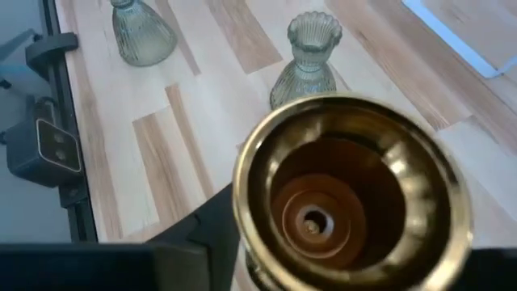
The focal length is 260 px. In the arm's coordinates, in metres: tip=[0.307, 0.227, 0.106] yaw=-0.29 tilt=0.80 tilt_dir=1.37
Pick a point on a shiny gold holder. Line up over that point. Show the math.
Shiny gold holder: at (352, 204)
Spot straight below the gripper: (284, 191)
Offset right in the image ≈ 0.020 m
Offset up in the image ≈ -0.012 m
Image right, in the arm's axes = (cos(yaw), sin(yaw)) = (cos(-0.29), sin(-0.29)) = (0.958, -0.286)
Image up, in the arm's axes = (-sin(yaw), cos(yaw)) = (0.286, 0.958)
Move = offset right * image right + offset up * image up = 0.020 * (0.958, -0.286) + (-0.012) * (0.286, 0.958) = (0.016, -0.017) m
Target = tip + move = (0.307, 0.227) + (0.016, -0.017) = (0.323, 0.210) m
Distance to move = sqrt(0.016^2 + (-0.017)^2) = 0.023 m
Lined up to begin with (within 0.02 m)? 0.023 >= 0.02, so no
